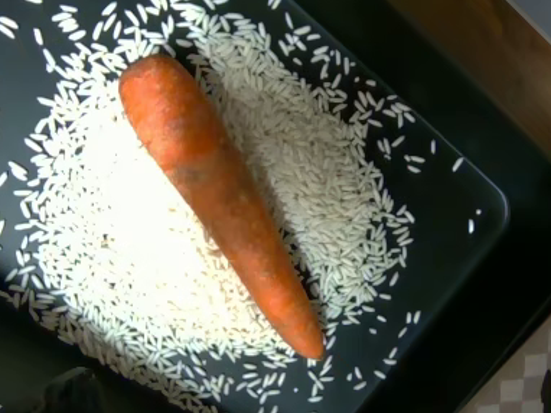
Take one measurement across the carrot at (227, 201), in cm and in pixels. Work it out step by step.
Physical size ≈ 12.8 cm
Edge pixels: (135, 62), (322, 342)
Size in the image = √((322 - 135)² + (342 - 62)²) = 337 px
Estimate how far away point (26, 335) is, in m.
0.185
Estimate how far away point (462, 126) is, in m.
0.192
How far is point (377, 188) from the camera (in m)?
0.204
